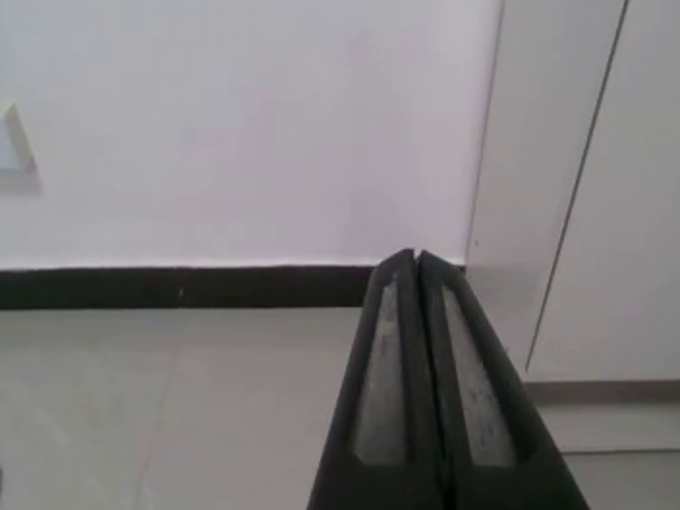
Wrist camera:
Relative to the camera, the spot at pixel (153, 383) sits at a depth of 32.4 inches.
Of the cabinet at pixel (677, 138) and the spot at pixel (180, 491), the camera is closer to the cabinet at pixel (677, 138).
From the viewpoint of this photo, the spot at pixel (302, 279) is 34.9 inches away.
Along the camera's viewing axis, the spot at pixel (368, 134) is 30.6 inches out.
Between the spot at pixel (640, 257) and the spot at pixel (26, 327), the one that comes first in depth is the spot at pixel (640, 257).
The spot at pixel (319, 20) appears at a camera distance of 27.6 inches.
